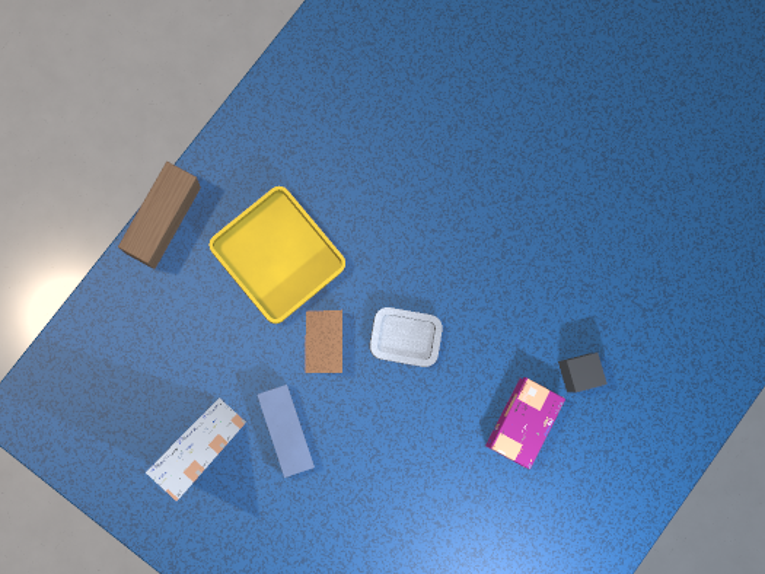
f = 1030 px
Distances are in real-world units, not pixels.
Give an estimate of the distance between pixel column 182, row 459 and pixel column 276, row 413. 14.8 cm
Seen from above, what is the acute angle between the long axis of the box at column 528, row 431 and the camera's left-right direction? 62 deg
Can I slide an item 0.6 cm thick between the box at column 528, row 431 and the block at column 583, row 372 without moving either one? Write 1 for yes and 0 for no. 1
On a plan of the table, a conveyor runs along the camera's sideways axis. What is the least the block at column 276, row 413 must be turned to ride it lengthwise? 71 deg
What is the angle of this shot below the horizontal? 82 deg
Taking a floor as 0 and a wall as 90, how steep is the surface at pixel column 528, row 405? 0 deg
